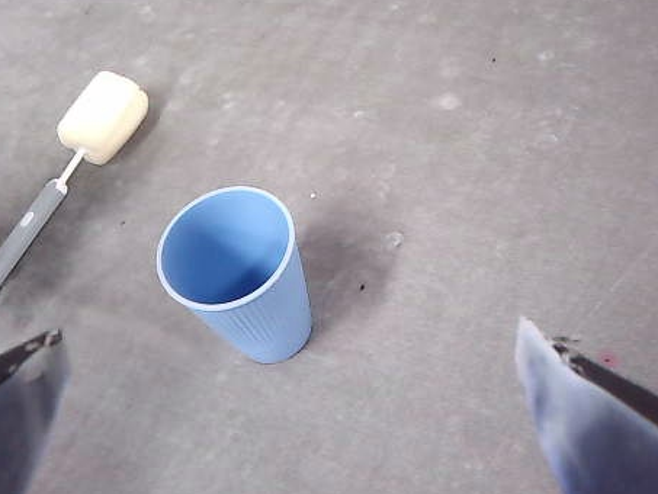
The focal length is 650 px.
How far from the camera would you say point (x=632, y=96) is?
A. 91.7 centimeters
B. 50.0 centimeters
B. 50.0 centimeters
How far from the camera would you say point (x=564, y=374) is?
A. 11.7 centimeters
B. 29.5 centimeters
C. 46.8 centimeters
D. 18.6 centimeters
A. 11.7 centimeters
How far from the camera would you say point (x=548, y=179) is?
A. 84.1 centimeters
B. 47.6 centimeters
B. 47.6 centimeters
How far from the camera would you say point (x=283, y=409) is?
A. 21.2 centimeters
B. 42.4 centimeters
B. 42.4 centimeters
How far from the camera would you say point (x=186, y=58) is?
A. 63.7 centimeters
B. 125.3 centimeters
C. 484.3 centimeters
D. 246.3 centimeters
A. 63.7 centimeters
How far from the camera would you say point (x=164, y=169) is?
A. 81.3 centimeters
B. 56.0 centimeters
B. 56.0 centimeters
